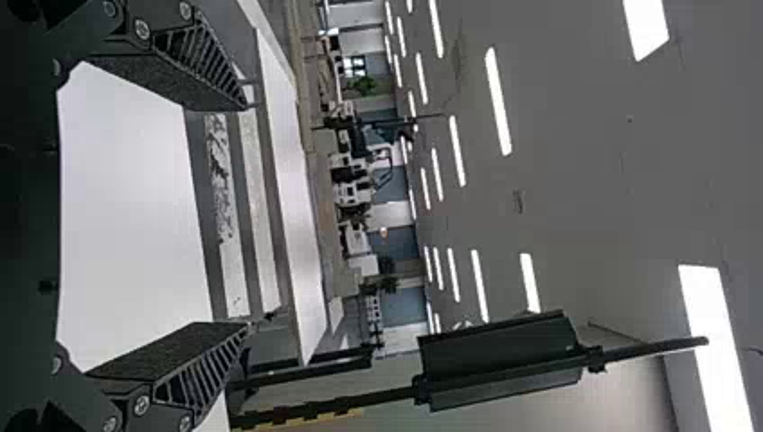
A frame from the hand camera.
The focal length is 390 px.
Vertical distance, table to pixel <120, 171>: 0.0 centimetres
